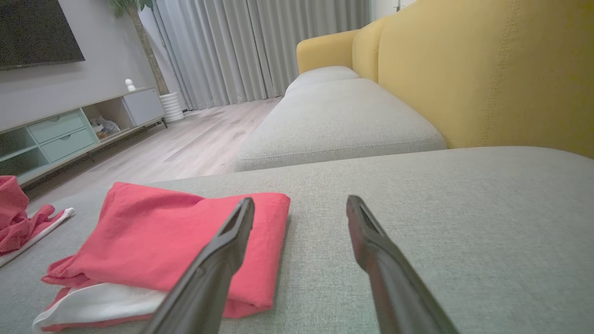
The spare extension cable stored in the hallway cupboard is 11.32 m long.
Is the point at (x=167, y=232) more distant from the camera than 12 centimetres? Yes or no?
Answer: yes
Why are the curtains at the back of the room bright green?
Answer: The curtains aren't bright green; they are grey.
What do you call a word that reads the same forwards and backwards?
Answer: A word that reads the same in both directions is called a palindrome.
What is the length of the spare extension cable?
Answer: The spare extension cable is 11.32 m long.
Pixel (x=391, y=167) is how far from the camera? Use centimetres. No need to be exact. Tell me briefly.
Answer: It's roughly 34 centimetres from the lens.
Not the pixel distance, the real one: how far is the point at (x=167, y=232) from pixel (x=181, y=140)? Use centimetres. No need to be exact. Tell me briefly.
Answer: About 223 centimetres apart.
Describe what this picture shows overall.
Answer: A gripper is held over a sofa in a living room, with its two dark fingers reaching in from the bottom. Fabric items lie on the seat, and beyond the sofa there is a wooden-looking floor with furniture along the wall. A plant and long curtains are in the background.
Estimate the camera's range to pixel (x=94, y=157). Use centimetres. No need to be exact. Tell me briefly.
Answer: Estimated at 221 centimetres.
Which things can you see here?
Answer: I can see a sofa, pieces of red and white fabric, a low cabinet, a dark wall-mounted screen, a potted plant, curtains and two gripper fingers.
